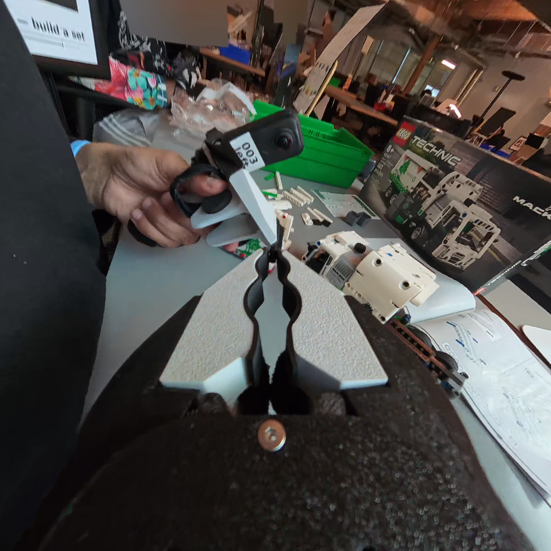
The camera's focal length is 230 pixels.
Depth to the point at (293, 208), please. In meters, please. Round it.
About 0.47 m
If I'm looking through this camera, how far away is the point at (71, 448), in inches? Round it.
About 6 in
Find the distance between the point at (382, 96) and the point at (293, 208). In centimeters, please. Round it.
About 613 cm
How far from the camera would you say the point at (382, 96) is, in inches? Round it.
About 192 in
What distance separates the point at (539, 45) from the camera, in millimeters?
About 4461 mm
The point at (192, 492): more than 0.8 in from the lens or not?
Yes
